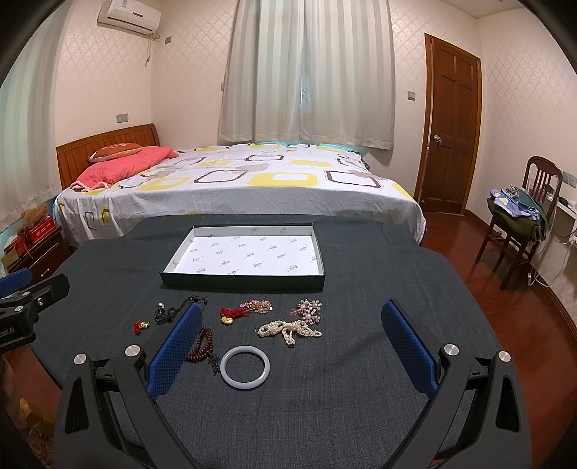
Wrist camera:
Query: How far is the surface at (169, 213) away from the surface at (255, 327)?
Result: ~66.0 cm
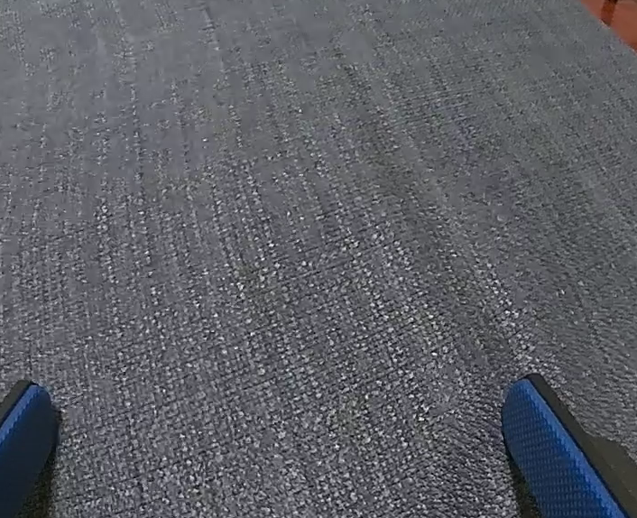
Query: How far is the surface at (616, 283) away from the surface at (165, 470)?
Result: ~12.1 cm
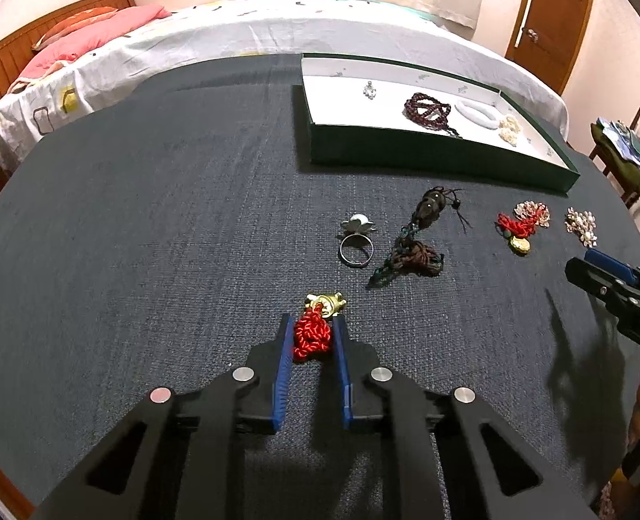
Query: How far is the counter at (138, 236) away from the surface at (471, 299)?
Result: ~21.5 cm
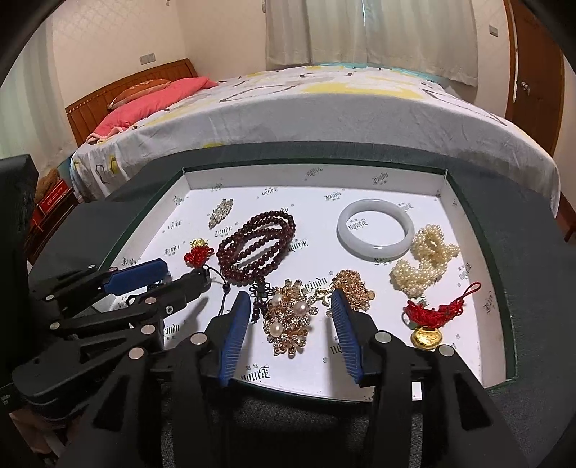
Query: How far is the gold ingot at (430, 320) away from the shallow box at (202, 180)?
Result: ~29.2 cm
